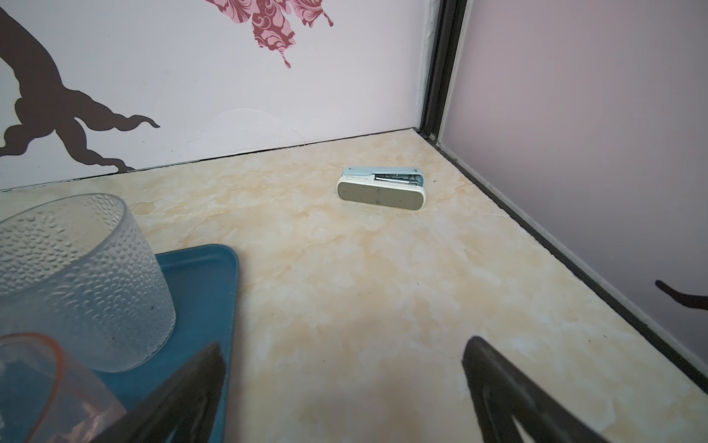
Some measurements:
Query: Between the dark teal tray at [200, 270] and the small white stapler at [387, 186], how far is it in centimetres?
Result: 21.6
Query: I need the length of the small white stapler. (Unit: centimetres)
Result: 10.4
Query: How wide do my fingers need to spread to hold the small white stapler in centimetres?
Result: 4.8
